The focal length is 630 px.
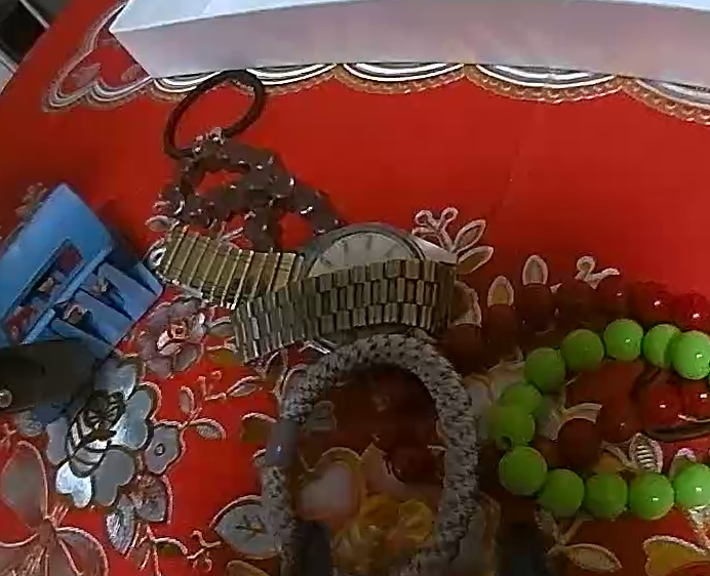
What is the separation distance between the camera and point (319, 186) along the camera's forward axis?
193mm

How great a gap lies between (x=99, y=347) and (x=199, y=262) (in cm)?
4.8

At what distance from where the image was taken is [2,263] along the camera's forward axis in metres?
0.195

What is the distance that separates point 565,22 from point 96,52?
26.8 cm

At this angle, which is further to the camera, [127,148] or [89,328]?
[127,148]

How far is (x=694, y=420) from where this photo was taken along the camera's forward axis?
115 millimetres

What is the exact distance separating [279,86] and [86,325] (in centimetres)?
11.0

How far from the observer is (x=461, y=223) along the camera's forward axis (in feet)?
0.543

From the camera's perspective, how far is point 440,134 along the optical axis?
0.184m

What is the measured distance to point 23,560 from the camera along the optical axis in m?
0.172

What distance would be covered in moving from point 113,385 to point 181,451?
0.039 metres

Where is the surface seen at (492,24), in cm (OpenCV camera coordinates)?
(3.8, -7.8, 17.1)

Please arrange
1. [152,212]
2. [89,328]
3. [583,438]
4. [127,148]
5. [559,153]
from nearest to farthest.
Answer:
[583,438]
[559,153]
[89,328]
[152,212]
[127,148]

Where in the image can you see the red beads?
(587, 310)

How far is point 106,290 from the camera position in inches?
7.27

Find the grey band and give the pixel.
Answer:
[371, 474]

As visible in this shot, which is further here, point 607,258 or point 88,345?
point 88,345

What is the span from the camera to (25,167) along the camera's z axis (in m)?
0.292

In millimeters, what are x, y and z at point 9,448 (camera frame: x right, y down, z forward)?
(-125, 53, 198)
